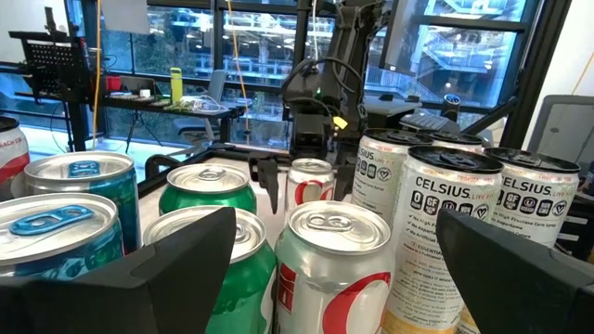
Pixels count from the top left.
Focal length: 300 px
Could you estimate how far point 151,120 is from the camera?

Around 136.2 in.

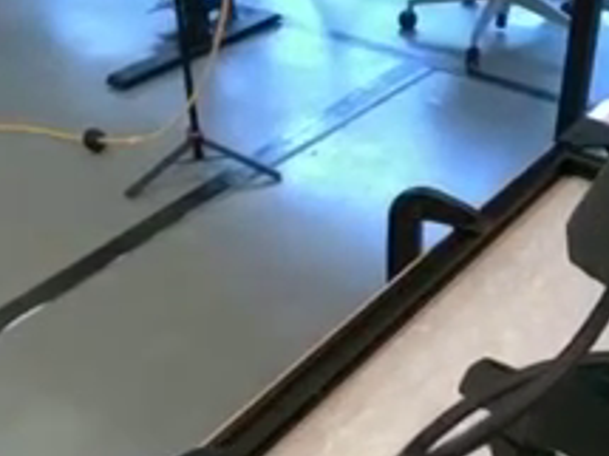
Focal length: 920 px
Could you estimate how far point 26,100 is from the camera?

Around 115.4 in.

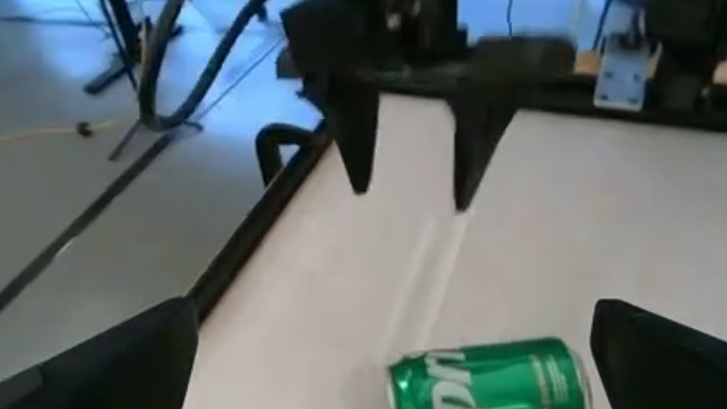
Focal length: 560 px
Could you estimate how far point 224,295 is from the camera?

Around 19.5 in.

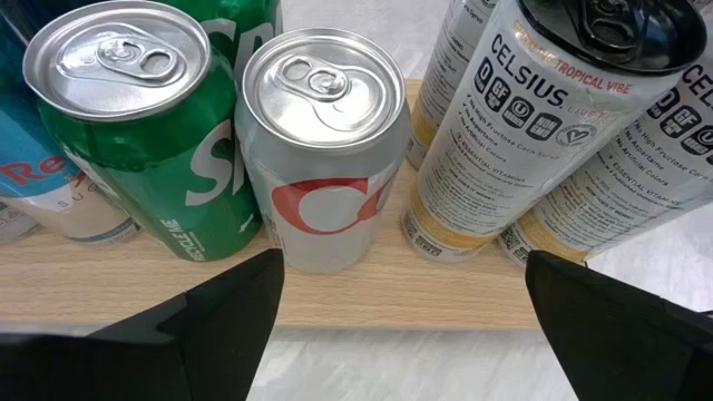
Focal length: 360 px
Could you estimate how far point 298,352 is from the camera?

Around 9.2 in.

